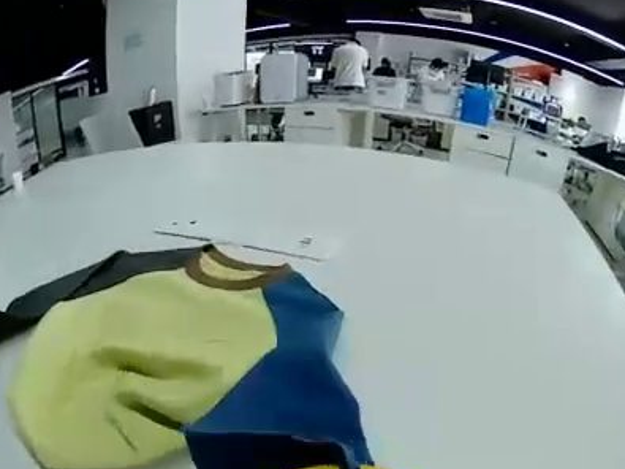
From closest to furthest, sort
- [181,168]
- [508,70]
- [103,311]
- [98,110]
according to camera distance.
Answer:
[103,311], [181,168], [98,110], [508,70]

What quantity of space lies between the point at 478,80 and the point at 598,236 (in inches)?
143.89

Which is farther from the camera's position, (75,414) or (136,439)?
(75,414)

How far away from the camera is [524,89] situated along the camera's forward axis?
176.23 inches

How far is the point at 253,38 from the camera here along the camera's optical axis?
20.509ft

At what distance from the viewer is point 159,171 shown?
0.831 metres

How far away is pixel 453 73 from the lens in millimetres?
5455

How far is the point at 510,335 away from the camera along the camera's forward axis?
0.277m

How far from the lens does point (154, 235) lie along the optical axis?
490 mm

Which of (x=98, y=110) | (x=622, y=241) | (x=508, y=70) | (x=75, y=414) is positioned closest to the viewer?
(x=75, y=414)

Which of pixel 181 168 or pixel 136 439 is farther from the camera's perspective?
pixel 181 168

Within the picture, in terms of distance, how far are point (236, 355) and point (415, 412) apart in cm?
14.5

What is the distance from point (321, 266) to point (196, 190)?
0.385m

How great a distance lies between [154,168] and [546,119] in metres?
5.265

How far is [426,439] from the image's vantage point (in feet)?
0.618

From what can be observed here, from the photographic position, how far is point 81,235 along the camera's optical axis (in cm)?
52.4

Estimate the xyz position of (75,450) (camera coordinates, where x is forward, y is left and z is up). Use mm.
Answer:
(170, 194, -150)

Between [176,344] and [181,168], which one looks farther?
[181,168]

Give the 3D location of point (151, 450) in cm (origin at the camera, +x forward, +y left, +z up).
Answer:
(17.0, 11.4, -13.5)

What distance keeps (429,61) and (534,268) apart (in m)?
6.464

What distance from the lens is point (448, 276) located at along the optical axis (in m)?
0.369

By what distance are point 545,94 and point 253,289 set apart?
6.039 m

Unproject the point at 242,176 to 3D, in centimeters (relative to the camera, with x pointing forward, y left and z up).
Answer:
(71.9, 15.2, 13.1)
